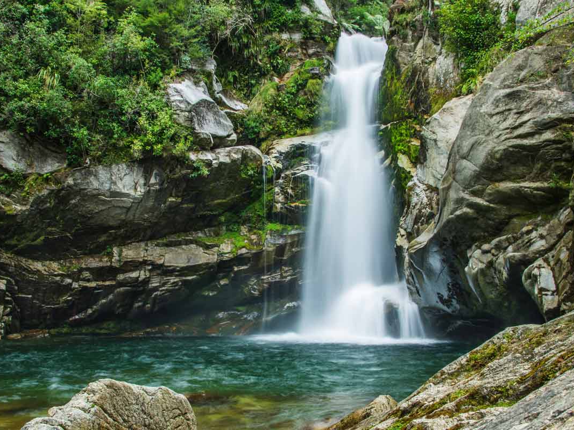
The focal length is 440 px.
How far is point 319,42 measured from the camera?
2465 cm

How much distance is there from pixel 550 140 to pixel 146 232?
44.4 ft

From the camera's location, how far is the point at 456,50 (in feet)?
50.1

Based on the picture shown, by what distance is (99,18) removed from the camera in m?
19.2

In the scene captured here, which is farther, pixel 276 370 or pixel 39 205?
pixel 39 205

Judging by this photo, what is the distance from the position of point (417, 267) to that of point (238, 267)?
7553mm

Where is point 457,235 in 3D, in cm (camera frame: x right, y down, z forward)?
(443, 54, 1168)

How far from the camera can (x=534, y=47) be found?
35.3 ft

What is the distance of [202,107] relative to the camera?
1787 cm

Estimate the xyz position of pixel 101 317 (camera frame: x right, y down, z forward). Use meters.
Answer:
(-7.37, 4.08, 17.41)

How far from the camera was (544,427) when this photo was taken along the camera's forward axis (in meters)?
2.16

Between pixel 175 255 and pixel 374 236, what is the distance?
790cm

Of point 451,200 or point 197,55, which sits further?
point 197,55

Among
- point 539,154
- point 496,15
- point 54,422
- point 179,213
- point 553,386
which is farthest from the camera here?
point 179,213

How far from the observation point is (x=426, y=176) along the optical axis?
1421cm

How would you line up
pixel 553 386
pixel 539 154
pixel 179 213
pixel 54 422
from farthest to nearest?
pixel 179 213, pixel 539 154, pixel 54 422, pixel 553 386

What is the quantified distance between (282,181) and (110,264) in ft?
25.4

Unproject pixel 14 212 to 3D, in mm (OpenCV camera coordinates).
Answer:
(-9108, -79, 14531)

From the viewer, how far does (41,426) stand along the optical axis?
3283 millimetres

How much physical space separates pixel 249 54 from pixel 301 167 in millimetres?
7943

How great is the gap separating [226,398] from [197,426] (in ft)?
5.20

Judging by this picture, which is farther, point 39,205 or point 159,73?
point 159,73

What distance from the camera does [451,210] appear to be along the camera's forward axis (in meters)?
11.4
